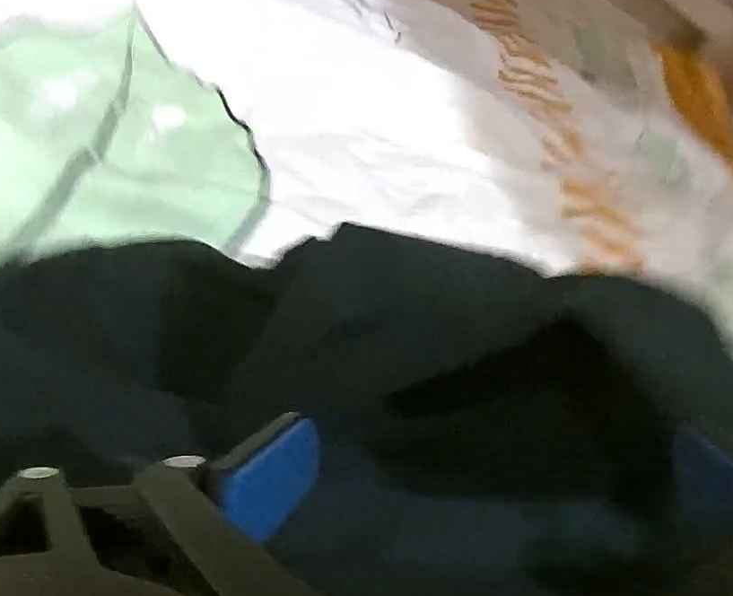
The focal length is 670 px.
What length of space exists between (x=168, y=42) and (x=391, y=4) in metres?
0.320

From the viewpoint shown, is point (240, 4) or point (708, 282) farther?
point (708, 282)

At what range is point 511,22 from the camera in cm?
85.2

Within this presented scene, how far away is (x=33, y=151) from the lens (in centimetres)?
31.3

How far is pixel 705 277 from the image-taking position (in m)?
0.609

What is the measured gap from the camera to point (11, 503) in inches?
3.41

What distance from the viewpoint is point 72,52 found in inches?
14.87

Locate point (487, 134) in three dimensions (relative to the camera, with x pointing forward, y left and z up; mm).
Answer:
(572, -105, 145)

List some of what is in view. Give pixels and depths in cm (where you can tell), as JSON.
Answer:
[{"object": "dark navy garment", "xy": [344, 356]}, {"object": "white patterned bedsheet", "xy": [56, 123], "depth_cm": 33.9}]

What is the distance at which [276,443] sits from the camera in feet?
0.412

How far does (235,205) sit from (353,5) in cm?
33.9

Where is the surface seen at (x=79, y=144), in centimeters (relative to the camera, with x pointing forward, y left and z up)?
(33.8, 16.2, 8.1)

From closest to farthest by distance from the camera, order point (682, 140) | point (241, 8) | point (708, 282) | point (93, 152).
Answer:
point (93, 152) → point (241, 8) → point (708, 282) → point (682, 140)

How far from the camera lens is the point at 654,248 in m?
0.590

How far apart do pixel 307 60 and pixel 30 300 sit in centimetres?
31.7

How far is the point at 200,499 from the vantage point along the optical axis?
92 millimetres

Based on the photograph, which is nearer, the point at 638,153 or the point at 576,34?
the point at 638,153

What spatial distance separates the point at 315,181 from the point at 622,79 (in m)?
0.720
